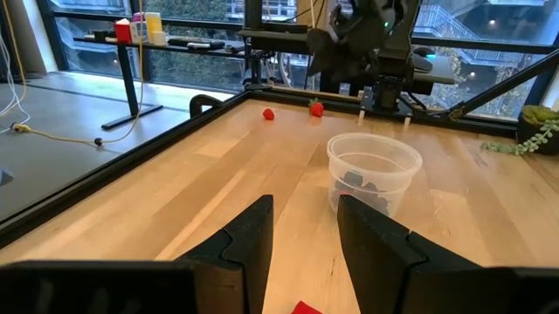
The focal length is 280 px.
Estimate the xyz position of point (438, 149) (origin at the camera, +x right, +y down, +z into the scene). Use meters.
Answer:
(0.304, -0.020, 0.549)

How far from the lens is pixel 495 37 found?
255.1cm

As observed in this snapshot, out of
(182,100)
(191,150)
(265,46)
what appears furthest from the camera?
(182,100)

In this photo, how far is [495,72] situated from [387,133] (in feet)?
9.381

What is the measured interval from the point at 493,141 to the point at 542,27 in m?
2.829

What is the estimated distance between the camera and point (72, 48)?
313.0cm

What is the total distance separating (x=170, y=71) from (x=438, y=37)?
9.242 feet

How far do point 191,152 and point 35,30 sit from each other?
3.527 meters

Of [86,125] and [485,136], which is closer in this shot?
[485,136]

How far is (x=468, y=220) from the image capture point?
359 millimetres

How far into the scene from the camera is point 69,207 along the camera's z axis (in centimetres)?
33.6

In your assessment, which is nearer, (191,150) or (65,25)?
(191,150)

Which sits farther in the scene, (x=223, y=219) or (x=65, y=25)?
(x=65, y=25)

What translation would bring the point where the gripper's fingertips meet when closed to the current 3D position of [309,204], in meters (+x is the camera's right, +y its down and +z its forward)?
(0.026, 0.039, 0.262)

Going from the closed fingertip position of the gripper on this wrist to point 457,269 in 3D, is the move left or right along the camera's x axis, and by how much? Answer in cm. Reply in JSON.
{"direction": "right", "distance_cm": 2.5}

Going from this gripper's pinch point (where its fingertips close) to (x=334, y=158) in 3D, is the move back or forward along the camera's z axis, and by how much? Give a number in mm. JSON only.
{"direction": "forward", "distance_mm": 201}

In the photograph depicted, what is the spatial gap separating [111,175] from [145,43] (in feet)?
5.988

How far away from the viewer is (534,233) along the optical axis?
0.343m

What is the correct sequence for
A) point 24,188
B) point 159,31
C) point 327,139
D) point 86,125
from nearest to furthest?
point 327,139 → point 24,188 → point 159,31 → point 86,125

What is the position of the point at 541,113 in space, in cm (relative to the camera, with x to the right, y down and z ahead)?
(50.2, -9.0, 54.3)

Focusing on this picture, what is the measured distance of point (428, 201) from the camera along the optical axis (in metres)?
0.392

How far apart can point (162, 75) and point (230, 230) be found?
142.72 inches

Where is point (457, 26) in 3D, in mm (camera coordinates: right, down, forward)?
(1603, -1223, 2564)

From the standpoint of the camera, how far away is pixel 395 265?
0.207 ft

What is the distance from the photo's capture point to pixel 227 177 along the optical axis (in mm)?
417

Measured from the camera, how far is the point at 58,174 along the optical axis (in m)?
1.647

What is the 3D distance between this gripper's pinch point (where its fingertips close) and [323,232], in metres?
0.228
